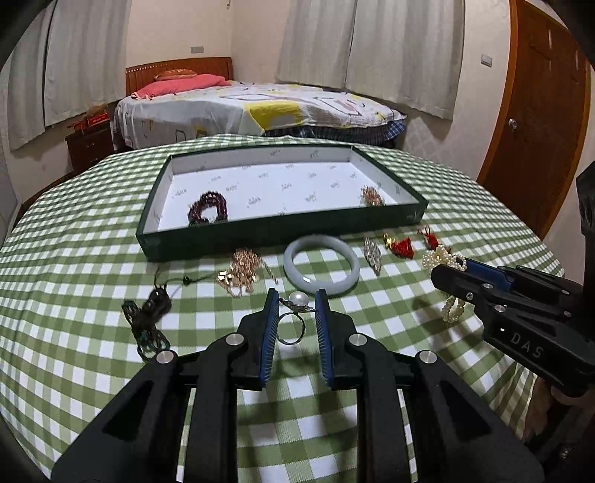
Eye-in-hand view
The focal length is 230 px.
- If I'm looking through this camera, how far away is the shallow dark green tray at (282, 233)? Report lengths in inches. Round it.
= 8
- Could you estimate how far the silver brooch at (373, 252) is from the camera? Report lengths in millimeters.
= 219
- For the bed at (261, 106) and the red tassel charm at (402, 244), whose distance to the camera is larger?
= bed
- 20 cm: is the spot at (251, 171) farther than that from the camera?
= yes
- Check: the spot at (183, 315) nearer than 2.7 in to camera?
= no
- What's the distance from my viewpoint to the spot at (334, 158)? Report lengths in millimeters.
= 410
